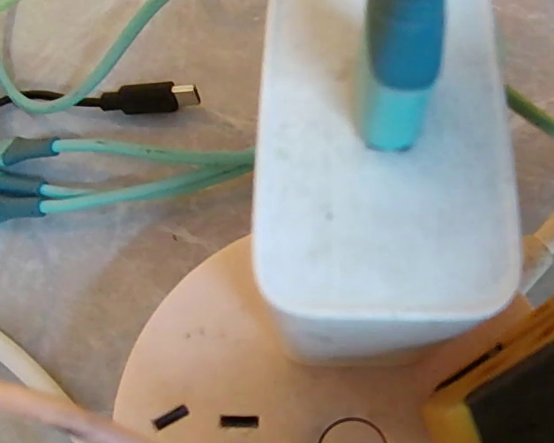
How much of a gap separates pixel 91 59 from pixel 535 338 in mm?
158

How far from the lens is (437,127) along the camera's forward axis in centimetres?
6.9

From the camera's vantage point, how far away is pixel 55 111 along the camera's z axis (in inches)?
6.88

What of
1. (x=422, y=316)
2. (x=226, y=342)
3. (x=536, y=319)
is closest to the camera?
(x=422, y=316)

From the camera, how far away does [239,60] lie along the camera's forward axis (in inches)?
6.84

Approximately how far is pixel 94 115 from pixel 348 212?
130 millimetres

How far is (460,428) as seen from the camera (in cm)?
7.4

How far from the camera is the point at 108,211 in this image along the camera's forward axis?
6.46 inches

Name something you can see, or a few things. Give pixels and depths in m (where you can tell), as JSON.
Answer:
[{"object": "pinkish cable", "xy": [133, 438]}, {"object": "teal cable", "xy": [412, 19]}, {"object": "white adapter", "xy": [382, 234], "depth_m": 0.065}, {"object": "round peach socket", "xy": [205, 373], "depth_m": 0.112}]

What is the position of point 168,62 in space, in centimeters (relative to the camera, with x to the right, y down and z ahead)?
(-3.4, -5.0, 17.6)

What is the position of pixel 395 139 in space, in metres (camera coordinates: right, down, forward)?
(0.013, -0.009, 0.066)

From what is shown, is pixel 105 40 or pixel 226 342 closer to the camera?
pixel 226 342

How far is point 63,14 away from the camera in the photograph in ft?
0.615

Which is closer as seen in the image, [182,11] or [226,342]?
[226,342]

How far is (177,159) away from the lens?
0.518ft

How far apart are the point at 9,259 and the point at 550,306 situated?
0.146 metres

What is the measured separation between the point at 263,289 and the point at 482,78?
0.126 feet

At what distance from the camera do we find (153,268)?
158 millimetres
